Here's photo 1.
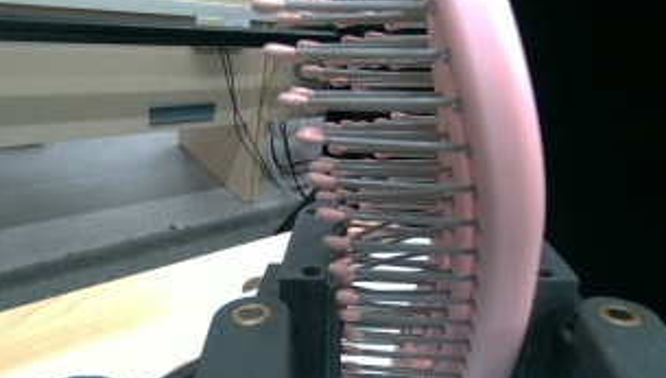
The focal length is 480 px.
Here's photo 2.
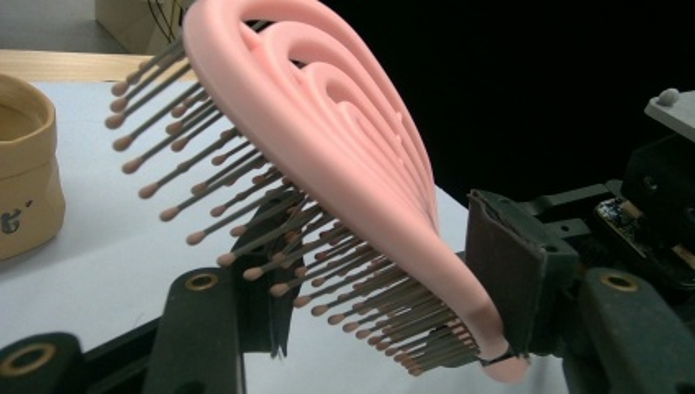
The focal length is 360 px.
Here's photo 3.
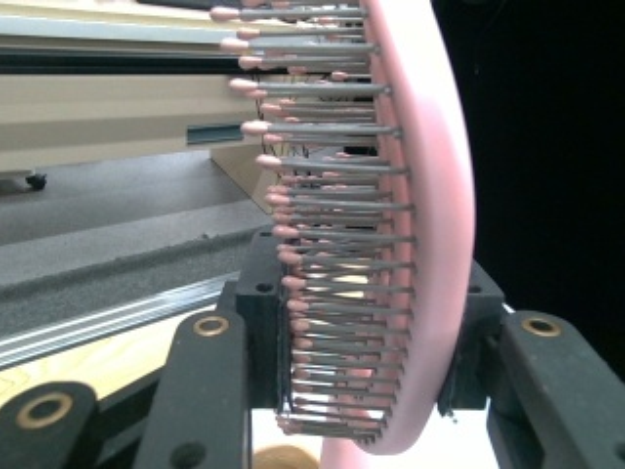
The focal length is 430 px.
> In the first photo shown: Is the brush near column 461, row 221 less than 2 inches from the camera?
No.
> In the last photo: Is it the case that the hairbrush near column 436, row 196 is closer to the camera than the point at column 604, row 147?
Yes.
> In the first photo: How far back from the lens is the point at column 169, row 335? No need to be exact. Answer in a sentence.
Seen from the camera, the point at column 169, row 335 lies at a depth of 16 inches.
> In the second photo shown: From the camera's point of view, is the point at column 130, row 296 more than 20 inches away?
No.
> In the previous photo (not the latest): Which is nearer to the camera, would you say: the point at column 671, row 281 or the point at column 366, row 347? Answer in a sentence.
Of the point at column 671, row 281 and the point at column 366, row 347, the camera is closer to the point at column 671, row 281.
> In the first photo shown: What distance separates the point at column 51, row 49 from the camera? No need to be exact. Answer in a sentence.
The point at column 51, row 49 appears at a camera distance of 48 inches.
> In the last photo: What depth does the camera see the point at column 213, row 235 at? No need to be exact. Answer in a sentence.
The point at column 213, row 235 has a depth from the camera of 63 inches.
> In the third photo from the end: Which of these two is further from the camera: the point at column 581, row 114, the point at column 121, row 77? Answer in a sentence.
When the point at column 581, row 114 and the point at column 121, row 77 are compared by camera distance, the farther is the point at column 121, row 77.
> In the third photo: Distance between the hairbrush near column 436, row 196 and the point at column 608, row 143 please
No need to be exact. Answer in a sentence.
As the crow flies, the hairbrush near column 436, row 196 to the point at column 608, row 143 is 39 inches.
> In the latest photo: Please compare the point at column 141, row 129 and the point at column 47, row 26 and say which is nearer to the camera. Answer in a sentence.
Of the point at column 141, row 129 and the point at column 47, row 26, nearest the camera position is the point at column 47, row 26.
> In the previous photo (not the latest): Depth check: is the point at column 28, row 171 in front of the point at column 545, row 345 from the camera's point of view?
No.
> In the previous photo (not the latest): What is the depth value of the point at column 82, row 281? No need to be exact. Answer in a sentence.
Seen from the camera, the point at column 82, row 281 lies at a depth of 8 inches.
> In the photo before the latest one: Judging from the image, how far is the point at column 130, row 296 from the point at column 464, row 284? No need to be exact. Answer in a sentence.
The distance separating the point at column 130, row 296 and the point at column 464, row 284 is roughly 8 inches.
